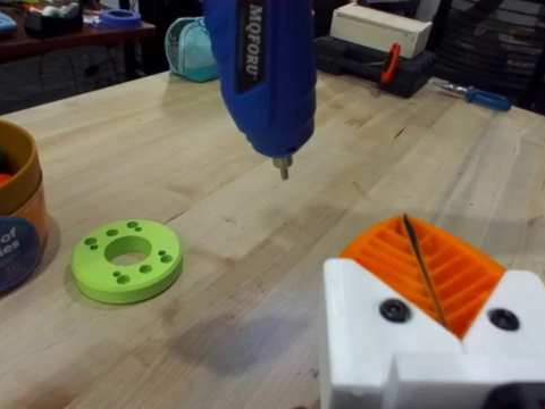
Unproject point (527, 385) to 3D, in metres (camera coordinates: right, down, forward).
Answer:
(0.054, 0.038, 0.083)

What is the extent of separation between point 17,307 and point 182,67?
0.52 m

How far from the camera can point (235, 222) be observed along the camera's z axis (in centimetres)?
45.5

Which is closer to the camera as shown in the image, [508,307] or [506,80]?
[508,307]

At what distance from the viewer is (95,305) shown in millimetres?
352

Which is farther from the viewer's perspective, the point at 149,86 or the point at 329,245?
the point at 149,86

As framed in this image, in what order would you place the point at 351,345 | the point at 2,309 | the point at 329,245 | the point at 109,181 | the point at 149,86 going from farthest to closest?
the point at 149,86 > the point at 109,181 > the point at 329,245 > the point at 2,309 > the point at 351,345

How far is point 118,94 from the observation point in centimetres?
68.4

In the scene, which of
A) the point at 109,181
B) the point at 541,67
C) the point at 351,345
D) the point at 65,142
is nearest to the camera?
the point at 351,345

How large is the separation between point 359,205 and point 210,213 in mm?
180

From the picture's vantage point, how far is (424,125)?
728 mm

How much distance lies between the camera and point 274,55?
18.4cm

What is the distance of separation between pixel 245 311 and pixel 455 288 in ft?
0.83

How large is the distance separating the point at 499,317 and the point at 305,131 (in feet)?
0.43

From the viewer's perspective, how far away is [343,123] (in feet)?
2.28

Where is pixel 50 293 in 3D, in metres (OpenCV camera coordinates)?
(-0.184, 0.074, 0.358)

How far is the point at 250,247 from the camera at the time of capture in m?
0.42

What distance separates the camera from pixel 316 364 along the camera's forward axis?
324 mm

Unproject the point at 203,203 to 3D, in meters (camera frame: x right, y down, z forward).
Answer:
(-0.077, -0.001, 0.476)

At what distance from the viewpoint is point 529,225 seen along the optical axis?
0.51 metres

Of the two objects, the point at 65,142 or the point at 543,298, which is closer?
the point at 543,298

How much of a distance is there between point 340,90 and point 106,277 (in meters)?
0.61

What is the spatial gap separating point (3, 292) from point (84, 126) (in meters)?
0.30
